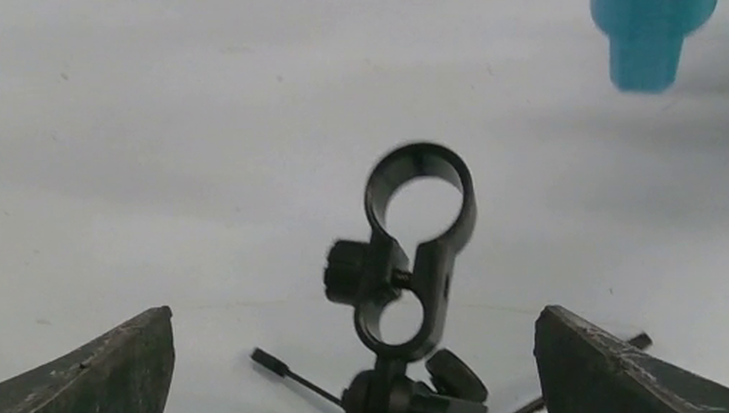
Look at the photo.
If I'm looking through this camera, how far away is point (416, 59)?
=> Its depth is about 43.7 centimetres.
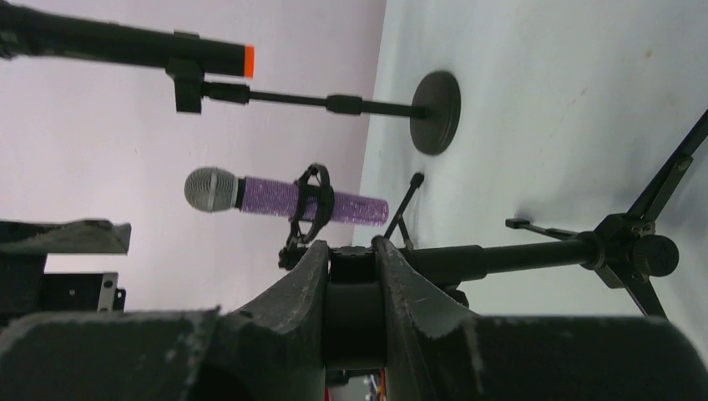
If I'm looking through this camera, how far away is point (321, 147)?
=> Its depth is about 78.7 centimetres.
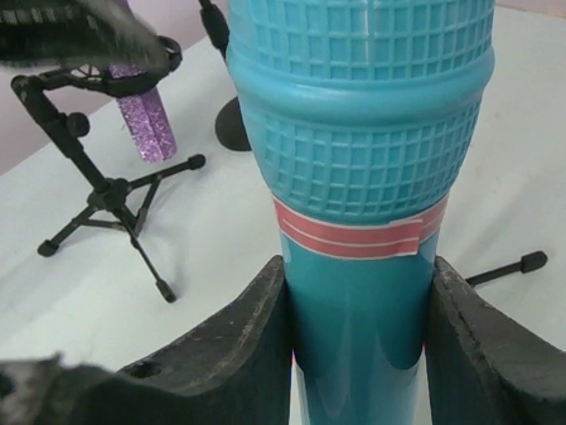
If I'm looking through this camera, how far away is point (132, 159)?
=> Its depth is about 70.6 centimetres.
